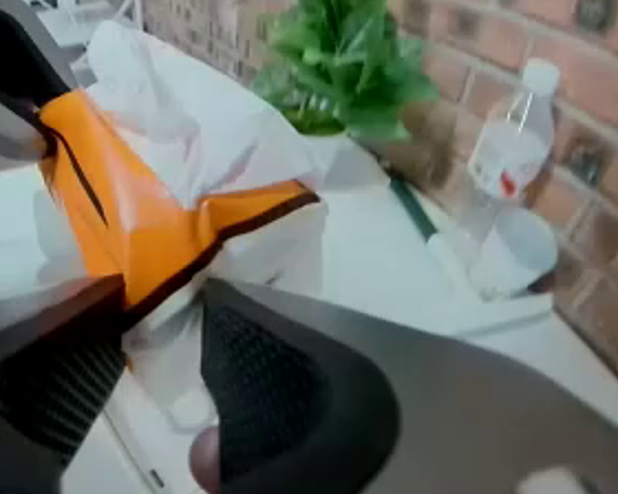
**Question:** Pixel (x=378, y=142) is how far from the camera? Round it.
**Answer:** 52 cm.

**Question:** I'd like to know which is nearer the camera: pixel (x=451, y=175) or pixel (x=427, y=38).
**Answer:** Pixel (x=427, y=38).

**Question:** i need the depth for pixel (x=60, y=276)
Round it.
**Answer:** 30 cm.

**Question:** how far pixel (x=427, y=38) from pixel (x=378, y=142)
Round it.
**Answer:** 17 cm.

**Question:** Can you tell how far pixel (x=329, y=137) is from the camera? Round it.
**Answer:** 38 cm.

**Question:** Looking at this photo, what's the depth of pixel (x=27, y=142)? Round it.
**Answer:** 11 cm.

